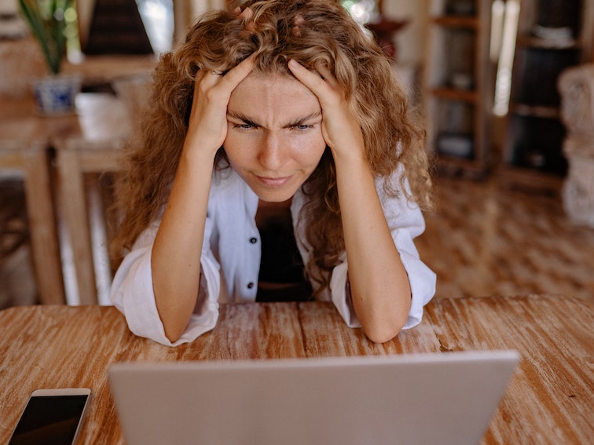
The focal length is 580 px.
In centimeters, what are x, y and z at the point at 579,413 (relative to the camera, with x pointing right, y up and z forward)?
(33, -22, 69)

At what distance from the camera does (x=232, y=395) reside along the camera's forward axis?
20.6 inches

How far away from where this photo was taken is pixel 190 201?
0.92m

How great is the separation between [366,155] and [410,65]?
3.69 m

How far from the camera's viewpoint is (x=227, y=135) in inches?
36.8

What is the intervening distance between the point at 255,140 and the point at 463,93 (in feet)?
11.2

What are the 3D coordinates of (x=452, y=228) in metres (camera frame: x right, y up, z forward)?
(0.85, -0.03, 3.20)

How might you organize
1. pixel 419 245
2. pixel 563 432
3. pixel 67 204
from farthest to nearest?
pixel 419 245 > pixel 67 204 > pixel 563 432

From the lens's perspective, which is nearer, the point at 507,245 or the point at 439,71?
the point at 507,245

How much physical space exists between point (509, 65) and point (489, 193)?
3.98 ft

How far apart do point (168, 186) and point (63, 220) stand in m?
2.50

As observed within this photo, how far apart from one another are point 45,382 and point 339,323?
1.41 ft

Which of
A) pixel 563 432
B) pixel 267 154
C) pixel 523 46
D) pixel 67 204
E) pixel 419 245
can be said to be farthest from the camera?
pixel 523 46

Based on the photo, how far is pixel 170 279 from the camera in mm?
911

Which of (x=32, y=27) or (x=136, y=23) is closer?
(x=32, y=27)

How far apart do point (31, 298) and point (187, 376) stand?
2.16m

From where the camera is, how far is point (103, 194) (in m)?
2.62

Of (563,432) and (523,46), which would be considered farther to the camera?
(523,46)

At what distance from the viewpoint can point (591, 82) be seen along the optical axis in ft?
9.92

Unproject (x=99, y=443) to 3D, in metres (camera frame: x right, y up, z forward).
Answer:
(-0.22, -0.24, 0.63)

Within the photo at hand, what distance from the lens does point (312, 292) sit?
4.16 ft

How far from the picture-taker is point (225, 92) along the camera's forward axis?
883mm

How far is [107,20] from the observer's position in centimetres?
564
